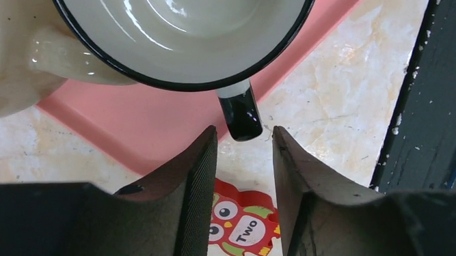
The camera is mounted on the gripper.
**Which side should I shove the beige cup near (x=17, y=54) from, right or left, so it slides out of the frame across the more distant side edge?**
left

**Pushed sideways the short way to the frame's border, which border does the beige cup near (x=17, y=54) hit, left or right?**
left

